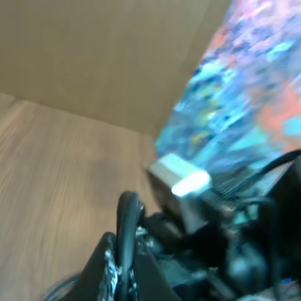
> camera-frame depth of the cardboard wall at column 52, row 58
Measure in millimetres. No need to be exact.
Approx. 677 mm.
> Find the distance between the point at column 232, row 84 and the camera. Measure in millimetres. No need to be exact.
Approx. 790 mm.
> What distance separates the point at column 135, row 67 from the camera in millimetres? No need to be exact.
Approx. 714 mm.
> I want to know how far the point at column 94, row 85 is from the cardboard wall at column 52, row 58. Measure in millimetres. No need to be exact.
Approx. 130 mm.
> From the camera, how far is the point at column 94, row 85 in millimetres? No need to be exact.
Approx. 737 mm.
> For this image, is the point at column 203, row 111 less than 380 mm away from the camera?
No.
